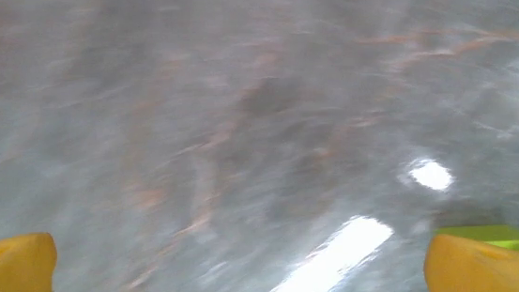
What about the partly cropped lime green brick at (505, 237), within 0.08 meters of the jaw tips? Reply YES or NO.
NO.

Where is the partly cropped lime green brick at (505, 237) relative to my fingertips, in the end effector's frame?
Right: 0.108 meters / down: 0.038 meters / forward: 0.044 meters.

